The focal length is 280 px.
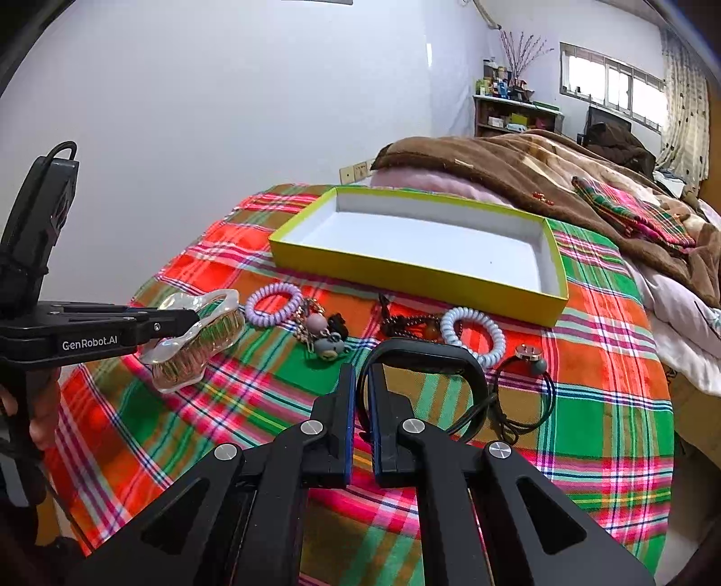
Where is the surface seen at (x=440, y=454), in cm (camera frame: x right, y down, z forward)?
(2.1, 3.8, 6.1)

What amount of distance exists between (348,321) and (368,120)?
1.312m

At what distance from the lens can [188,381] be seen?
0.165 metres

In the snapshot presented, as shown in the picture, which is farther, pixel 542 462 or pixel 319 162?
pixel 319 162

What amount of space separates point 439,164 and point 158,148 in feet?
2.754

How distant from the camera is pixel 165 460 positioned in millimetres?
134

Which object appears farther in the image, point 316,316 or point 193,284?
point 193,284

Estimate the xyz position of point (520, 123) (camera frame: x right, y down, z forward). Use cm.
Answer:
(132.5, -146.8, 162.3)

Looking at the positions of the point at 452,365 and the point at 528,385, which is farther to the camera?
the point at 528,385

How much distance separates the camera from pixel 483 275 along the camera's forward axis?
24.4cm

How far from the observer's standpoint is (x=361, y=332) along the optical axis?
0.211 metres

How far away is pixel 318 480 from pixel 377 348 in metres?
0.070

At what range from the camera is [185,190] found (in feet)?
2.494

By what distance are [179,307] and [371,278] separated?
0.524ft

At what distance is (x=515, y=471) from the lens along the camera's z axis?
0.051 m

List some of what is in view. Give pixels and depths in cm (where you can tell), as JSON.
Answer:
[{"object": "black band", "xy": [428, 355]}, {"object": "round charm", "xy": [530, 354], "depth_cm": 15.9}, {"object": "yellow-green box", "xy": [405, 270], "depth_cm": 21.6}]

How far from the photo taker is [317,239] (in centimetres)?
31.7

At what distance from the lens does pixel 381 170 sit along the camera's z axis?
1.899 ft
